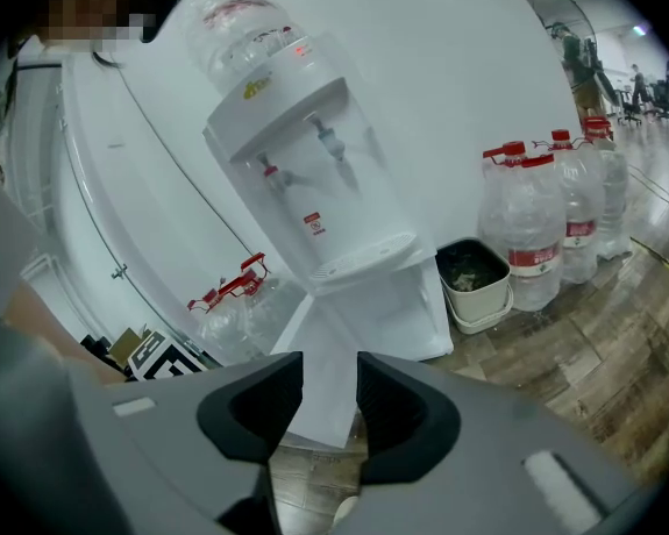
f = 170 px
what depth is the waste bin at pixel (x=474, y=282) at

approximately 466 millimeters

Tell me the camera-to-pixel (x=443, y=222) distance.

approximately 548 millimeters

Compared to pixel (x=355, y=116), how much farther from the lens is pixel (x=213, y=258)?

approximately 458 millimeters

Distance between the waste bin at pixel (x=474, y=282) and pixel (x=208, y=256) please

approximately 1018 millimeters

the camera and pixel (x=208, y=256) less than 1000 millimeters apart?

yes

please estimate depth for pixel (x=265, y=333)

approximately 463 millimeters

